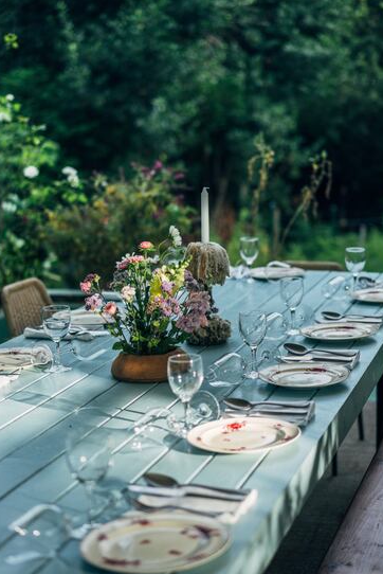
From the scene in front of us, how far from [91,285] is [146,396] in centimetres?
39

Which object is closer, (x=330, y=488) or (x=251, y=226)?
(x=330, y=488)

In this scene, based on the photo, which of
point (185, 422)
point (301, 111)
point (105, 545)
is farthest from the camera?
point (301, 111)

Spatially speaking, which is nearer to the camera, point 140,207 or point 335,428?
point 335,428

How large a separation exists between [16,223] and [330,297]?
3.01 meters

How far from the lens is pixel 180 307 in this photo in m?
2.67

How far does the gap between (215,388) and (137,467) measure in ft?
2.16

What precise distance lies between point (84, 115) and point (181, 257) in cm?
735

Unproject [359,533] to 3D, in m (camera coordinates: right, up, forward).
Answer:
(0.45, -0.66, 2.41)

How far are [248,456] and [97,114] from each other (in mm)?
8180

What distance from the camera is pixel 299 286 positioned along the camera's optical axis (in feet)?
10.5

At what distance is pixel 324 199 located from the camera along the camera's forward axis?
11.6 metres

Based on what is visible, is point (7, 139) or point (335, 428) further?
point (7, 139)

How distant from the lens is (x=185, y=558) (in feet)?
5.13

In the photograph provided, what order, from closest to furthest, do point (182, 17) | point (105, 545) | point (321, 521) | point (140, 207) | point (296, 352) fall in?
point (105, 545)
point (296, 352)
point (321, 521)
point (140, 207)
point (182, 17)

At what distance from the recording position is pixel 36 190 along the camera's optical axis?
6500 millimetres

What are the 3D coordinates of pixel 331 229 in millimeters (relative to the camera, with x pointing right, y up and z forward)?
(1685, 693, 10766)

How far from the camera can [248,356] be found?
2976 mm

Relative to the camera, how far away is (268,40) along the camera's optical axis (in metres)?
10.4

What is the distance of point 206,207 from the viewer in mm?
3063

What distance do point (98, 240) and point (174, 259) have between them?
3.02 meters

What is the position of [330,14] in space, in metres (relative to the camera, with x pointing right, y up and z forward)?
(1.61, 3.15, 10.32)

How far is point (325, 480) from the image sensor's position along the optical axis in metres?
4.00
